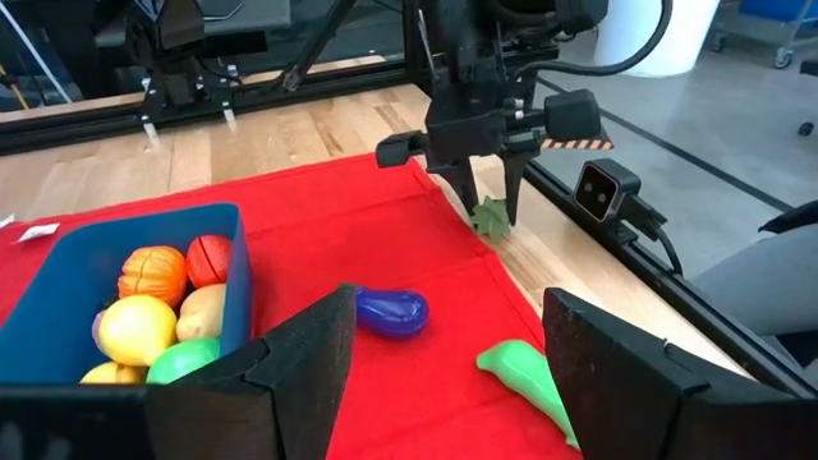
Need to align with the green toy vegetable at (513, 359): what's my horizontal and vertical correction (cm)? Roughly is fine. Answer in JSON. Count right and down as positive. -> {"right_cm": 5, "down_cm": 10}
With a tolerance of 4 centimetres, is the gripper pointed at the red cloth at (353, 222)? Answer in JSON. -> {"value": false}
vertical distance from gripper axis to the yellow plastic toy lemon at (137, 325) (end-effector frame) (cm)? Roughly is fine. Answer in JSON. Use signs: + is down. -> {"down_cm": 9}
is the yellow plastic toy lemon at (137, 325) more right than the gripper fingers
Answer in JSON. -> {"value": false}
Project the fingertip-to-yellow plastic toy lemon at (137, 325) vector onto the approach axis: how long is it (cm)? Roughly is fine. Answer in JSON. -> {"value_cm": 13}
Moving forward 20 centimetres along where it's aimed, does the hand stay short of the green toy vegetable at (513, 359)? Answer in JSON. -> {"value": false}
